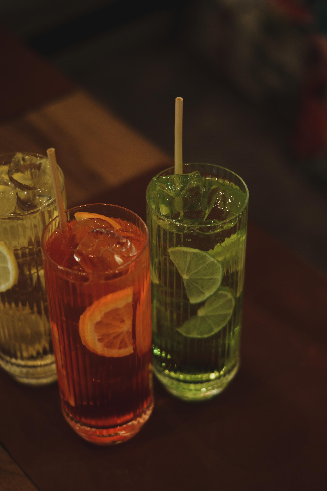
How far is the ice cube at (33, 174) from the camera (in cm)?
66.5
